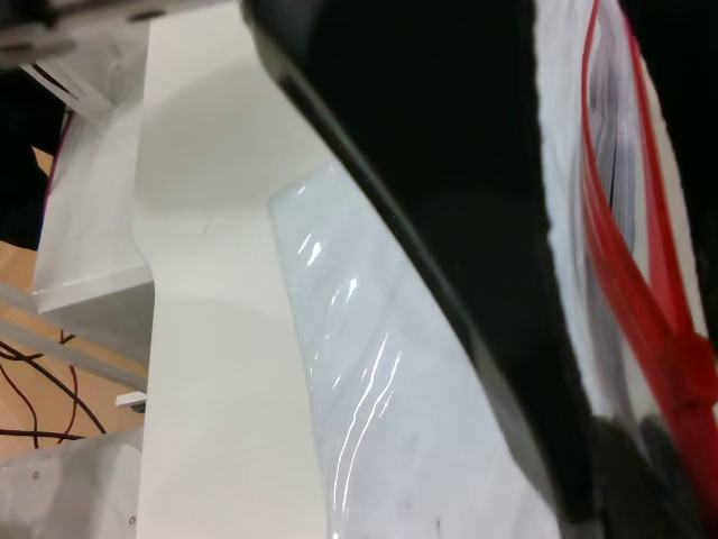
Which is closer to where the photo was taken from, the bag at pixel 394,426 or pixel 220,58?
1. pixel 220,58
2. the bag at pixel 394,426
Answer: 2
